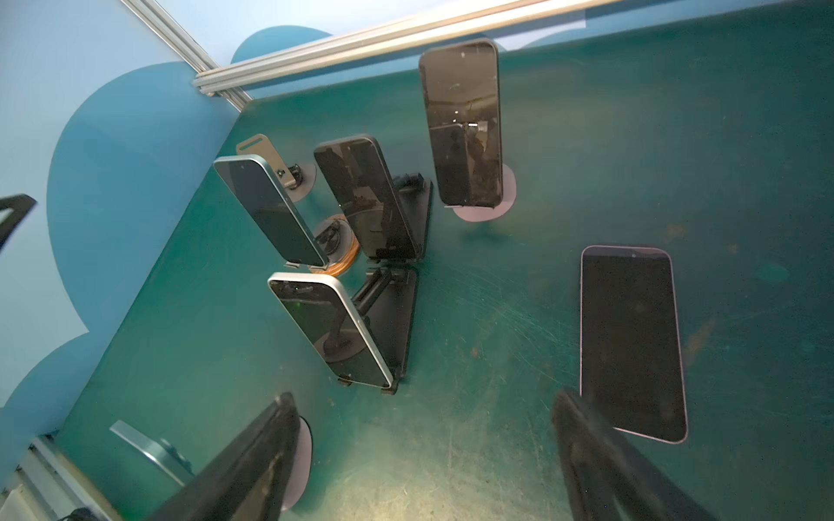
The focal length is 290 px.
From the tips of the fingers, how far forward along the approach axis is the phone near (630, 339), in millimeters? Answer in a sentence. The approach-axis offset between the TCP and the phone near (630, 339) is 127 millimeters.
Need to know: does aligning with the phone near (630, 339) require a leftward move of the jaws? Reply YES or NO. NO
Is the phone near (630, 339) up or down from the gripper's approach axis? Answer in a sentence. To aim directly at the phone near (630, 339), the end effector must shift, in its own frame, down.
